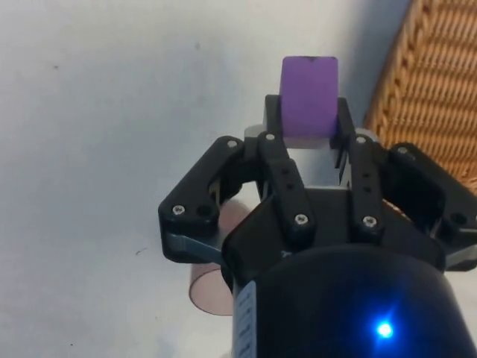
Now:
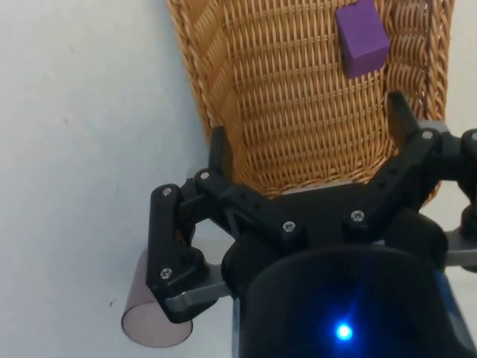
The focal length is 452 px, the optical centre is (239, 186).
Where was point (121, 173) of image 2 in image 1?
[224, 120]
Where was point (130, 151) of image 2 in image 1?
[246, 99]
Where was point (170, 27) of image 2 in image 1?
out of view
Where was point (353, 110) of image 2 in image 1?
out of view
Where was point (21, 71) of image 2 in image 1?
out of view
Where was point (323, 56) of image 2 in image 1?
out of view
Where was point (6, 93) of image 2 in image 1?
out of view
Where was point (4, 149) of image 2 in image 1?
[106, 56]
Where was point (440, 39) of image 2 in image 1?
out of view
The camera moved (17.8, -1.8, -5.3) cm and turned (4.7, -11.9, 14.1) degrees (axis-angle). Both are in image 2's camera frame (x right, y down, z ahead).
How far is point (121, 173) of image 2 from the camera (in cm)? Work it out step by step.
In image 1: (224, 120)
Lens distortion: small
Without the rotation = (224, 120) rotated by (-4.7, 11.9, -14.1) degrees = (306, 151)
Disparity in x = 306 − 121 = 185 px
Pixels from centre = 306 − 239 = 67 px
Depth = (focal length × move right − pixels from centre × move ahead) / disparity = (452 × 17.8 − 67 × (-5.3)) / 185 = (8045.6 − (-355.1)) / 185 = 8400.7 / 185 = 45.4 cm
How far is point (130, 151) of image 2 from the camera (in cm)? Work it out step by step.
In image 1: (246, 99)
Lens distortion: small
Without the rotation = (246, 99) rotated by (-4.7, 11.9, -14.1) degrees = (323, 125)
Disparity in x = 323 − 130 = 193 px
Pixels from centre = 323 − 239 = 84 px
Depth = (focal length × move right − pixels from centre × move ahead) / disparity = (452 × 17.8 − 84 × (-5.3)) / 193 = (8045.6 − (-445.2)) / 193 = 8490.8 / 193 = 44.0 cm
